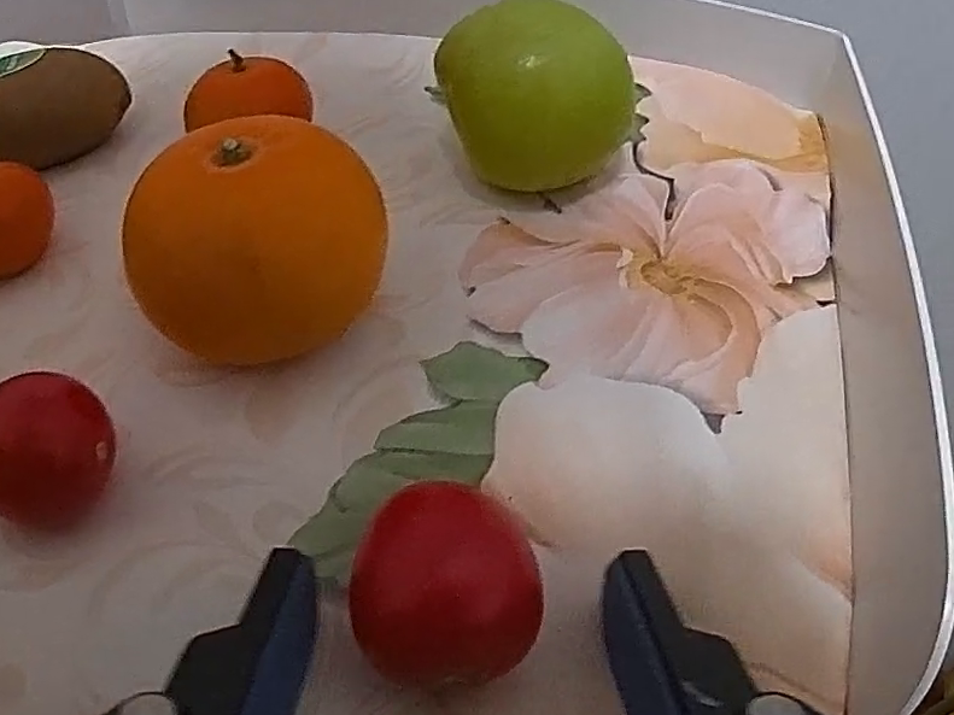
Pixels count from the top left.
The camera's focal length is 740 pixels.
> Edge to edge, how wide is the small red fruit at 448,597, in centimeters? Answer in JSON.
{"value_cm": 2.9}
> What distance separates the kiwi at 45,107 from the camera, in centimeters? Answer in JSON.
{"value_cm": 19.6}
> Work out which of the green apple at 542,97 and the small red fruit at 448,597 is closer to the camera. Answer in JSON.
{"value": "small red fruit"}
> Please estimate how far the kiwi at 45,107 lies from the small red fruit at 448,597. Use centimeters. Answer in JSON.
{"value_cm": 19.7}
